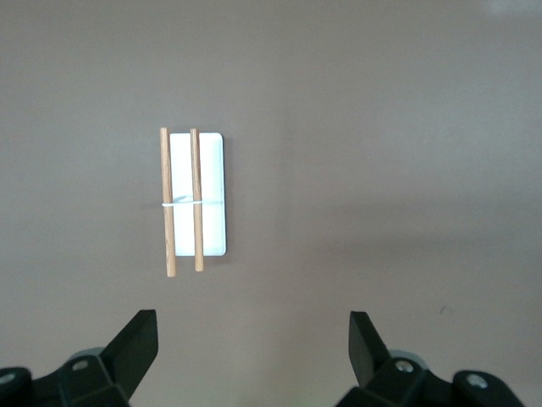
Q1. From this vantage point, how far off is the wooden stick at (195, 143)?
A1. 54 centimeters

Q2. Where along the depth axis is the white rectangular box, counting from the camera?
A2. 63 centimeters

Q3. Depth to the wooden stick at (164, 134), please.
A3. 51 centimeters

